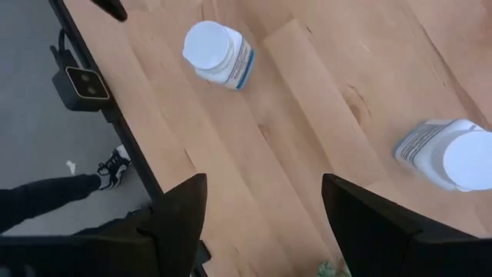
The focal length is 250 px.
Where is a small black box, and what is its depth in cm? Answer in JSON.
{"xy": [78, 81], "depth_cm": 29.0}
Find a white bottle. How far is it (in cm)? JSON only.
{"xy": [217, 51], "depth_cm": 20.2}
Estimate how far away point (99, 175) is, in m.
1.26
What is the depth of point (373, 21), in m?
0.25
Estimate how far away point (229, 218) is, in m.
0.30
